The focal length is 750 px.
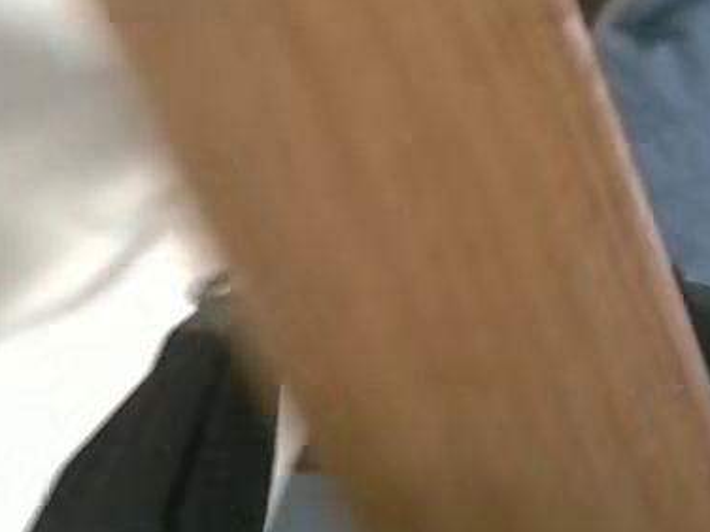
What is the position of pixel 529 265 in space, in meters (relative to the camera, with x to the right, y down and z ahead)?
(0.015, 0.000, 0.062)

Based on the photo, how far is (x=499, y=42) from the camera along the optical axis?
2.47 inches

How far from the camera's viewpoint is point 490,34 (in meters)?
0.063

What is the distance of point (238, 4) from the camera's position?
6.4 centimetres

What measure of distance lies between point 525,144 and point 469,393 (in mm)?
22

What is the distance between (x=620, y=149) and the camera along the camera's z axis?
6.3 cm

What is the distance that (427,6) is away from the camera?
0.062m

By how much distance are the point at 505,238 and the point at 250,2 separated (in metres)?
0.030

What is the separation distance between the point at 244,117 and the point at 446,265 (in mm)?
22

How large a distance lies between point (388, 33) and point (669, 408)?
0.135 feet

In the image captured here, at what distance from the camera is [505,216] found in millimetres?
62

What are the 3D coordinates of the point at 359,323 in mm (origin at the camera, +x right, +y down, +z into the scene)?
(1, 5, 67)

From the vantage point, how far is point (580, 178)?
6.2 cm

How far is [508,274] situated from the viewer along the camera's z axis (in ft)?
0.204

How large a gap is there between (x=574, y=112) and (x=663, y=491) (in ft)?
0.113

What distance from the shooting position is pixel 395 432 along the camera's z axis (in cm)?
6.7

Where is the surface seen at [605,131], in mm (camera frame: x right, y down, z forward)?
(22, -12, 62)
